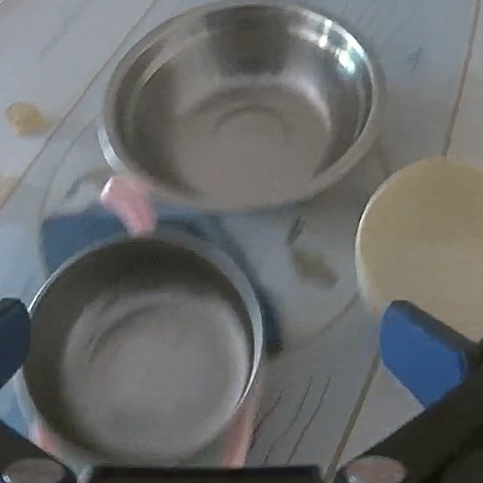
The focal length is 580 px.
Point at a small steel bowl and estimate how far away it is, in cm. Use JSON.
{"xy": [243, 103], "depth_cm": 44.7}
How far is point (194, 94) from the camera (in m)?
0.454
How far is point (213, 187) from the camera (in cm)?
40.7
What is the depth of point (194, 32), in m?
0.439
